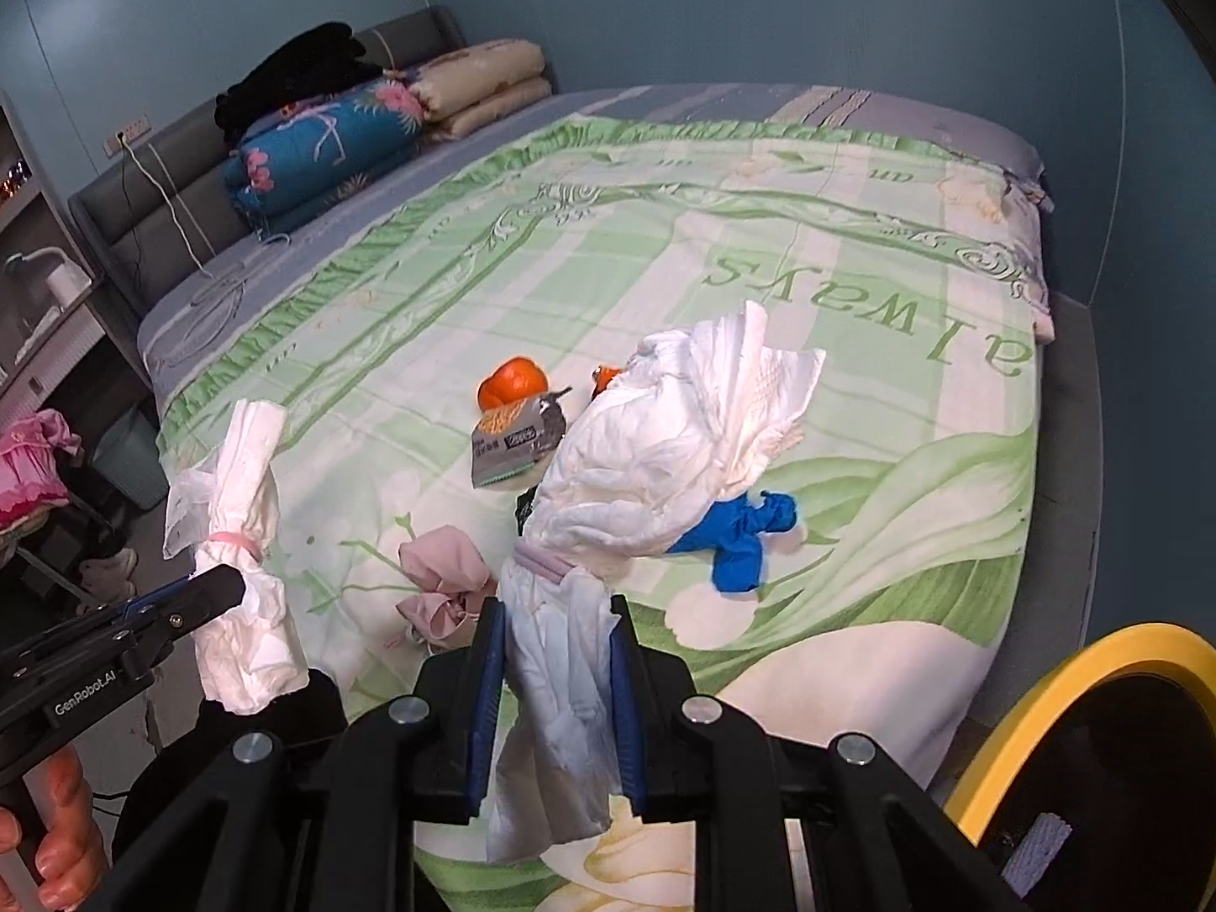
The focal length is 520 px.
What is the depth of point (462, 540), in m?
0.31
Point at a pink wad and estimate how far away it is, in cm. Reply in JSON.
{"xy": [441, 562], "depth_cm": 29.7}
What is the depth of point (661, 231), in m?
0.56
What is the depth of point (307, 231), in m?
1.24
